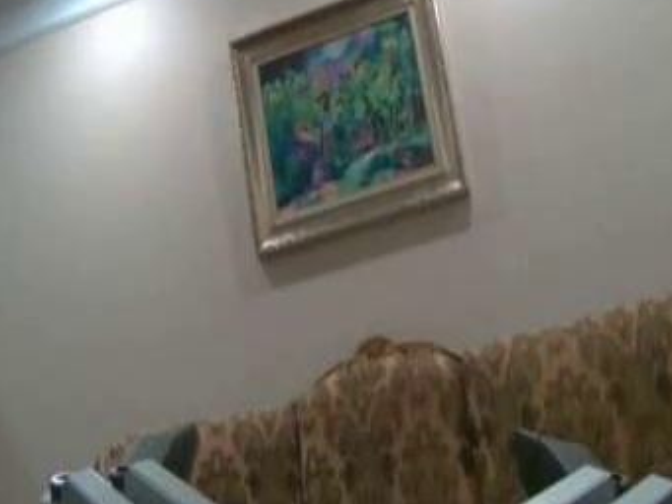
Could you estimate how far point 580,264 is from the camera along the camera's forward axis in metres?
2.20

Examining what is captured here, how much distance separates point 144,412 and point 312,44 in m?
1.23

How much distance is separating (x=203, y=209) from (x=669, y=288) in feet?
5.42

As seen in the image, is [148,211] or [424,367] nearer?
[424,367]

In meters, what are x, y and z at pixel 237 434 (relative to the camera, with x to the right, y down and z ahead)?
(-0.321, 0.439, 2.068)

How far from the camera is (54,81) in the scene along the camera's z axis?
2655 mm

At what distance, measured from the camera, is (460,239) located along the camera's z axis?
2284 millimetres

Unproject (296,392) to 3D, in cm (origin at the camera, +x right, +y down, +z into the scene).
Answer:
(-14.7, 38.1, 233.3)

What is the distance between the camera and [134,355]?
246.5 centimetres

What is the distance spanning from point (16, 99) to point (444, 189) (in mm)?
1827

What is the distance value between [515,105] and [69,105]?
178.3 centimetres

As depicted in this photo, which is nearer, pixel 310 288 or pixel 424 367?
pixel 424 367

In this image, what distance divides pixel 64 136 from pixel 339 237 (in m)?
1.22

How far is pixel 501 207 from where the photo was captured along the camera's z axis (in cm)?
226.6

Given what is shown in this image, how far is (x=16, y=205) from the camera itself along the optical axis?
263.2cm

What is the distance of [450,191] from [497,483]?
78.6 centimetres

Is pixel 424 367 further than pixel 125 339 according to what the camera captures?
No

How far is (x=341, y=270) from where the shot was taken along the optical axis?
92.67 inches

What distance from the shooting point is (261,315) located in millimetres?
2390

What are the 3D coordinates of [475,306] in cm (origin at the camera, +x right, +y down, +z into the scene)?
(48.1, 13.9, 225.2)

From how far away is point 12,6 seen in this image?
2704 mm
